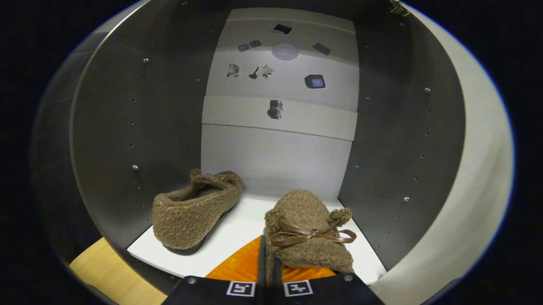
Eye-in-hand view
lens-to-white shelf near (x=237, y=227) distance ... 21.9 centimetres.
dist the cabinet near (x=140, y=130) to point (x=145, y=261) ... 18.6 centimetres.
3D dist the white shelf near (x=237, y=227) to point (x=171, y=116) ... 22.3 centimetres.
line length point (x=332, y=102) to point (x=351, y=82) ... 7.8 centimetres.
